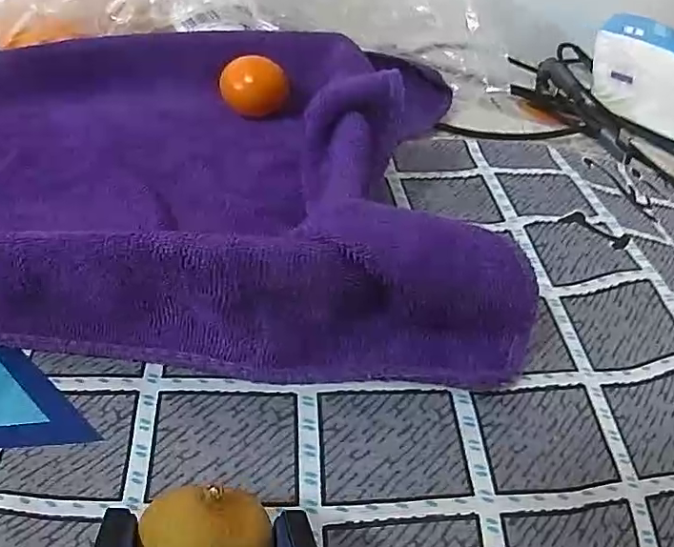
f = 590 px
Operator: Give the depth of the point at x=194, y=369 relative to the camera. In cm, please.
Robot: 15.8 cm.
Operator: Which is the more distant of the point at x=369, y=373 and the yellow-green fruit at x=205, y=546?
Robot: The point at x=369, y=373.
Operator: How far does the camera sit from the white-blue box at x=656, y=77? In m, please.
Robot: 0.327 m.
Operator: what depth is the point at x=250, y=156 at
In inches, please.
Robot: 9.9 in.
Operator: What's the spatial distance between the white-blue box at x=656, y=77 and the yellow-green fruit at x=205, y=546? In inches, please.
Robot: 14.8 in.
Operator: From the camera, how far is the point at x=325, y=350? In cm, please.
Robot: 15.5 cm.
